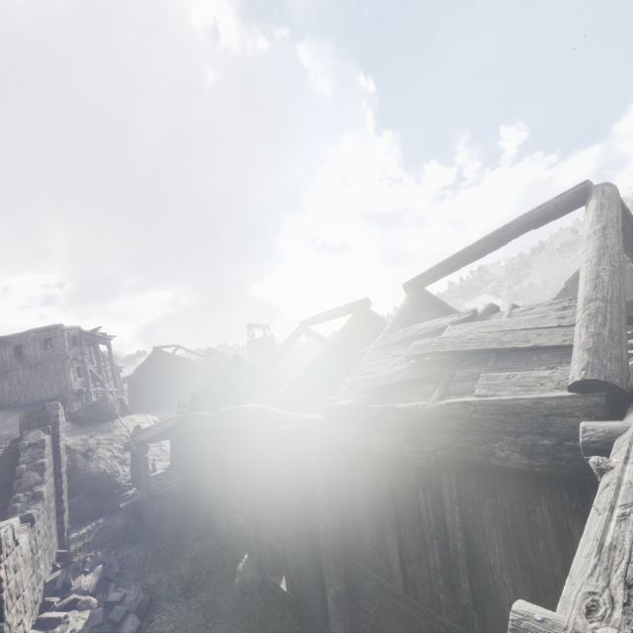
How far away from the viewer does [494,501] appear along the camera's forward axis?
3.86 meters

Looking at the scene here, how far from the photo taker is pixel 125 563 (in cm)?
1183

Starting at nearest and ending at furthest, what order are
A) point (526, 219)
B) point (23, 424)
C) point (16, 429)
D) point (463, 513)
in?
1. point (463, 513)
2. point (526, 219)
3. point (23, 424)
4. point (16, 429)

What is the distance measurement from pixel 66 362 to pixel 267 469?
26.1 m

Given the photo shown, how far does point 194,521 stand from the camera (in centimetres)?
1541

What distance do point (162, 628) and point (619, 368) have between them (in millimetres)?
11406

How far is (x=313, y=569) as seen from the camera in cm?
773

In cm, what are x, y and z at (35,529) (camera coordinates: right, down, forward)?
(-838, 635, 943)

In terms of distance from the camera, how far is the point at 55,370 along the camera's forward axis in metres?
26.1

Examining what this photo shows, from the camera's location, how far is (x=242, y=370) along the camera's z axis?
76.4ft

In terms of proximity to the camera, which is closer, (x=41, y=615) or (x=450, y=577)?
(x=450, y=577)

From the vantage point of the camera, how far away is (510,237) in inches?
291

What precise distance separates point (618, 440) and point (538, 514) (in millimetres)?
1612

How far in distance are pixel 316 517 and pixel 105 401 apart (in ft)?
68.2

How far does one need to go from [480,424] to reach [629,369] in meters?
1.67

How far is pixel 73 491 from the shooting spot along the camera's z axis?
1827 cm

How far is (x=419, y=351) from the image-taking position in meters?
5.68

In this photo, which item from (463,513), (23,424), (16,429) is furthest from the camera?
(16,429)

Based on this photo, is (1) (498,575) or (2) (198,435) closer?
(1) (498,575)

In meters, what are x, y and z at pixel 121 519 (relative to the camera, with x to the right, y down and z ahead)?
(-10.63, 11.06, 17.22)

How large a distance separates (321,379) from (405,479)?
5.42 meters

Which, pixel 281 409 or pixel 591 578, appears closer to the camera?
pixel 591 578

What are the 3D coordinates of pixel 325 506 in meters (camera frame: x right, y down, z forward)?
(0.18, 3.74, 6.21)
